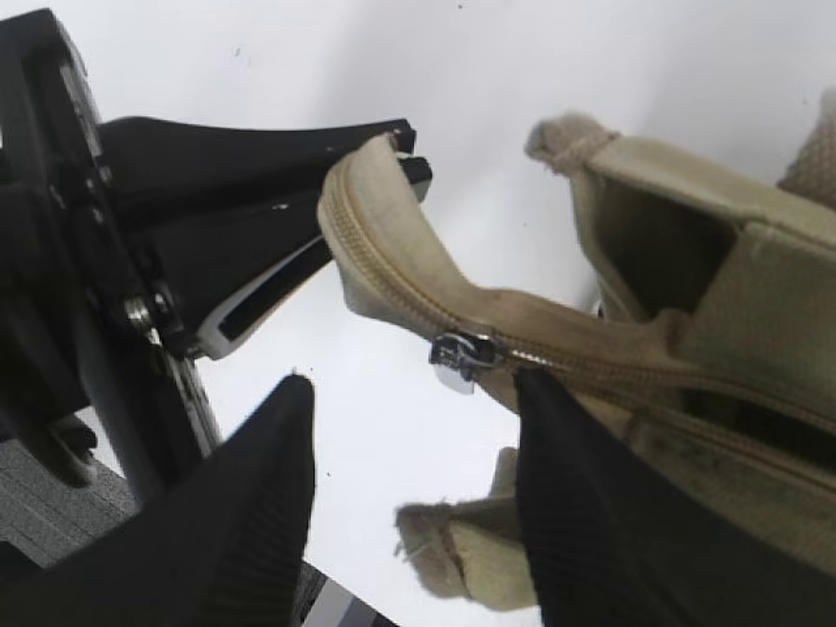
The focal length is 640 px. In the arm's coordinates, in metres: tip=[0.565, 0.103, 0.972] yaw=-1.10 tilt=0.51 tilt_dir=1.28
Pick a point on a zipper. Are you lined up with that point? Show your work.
Zipper: pixel (393, 280)
Going straight down, the gripper lands at: (560, 310)
Offset right in the picture ≈ -0.004 m
Offset up in the picture ≈ 0.027 m
Picture right, in the arm's axes = (cos(yaw), sin(yaw)) = (cos(-1.10), sin(-1.10)) = (0.454, -0.891)
Picture up, in the arm's axes = (-sin(yaw), cos(yaw)) = (0.891, 0.454)
Move = offset right × picture right + offset up × picture up = -0.004 × (0.454, -0.891) + 0.027 × (0.891, 0.454) = (0.022, 0.016) m
Target = tip + move = (0.565, 0.103) + (0.022, 0.016) = (0.587, 0.119) m
Distance to move = √(0.022² + 0.016²) = 0.027 m
Lined up (within 0.02 m)? 0.027 ≥ 0.02, so no
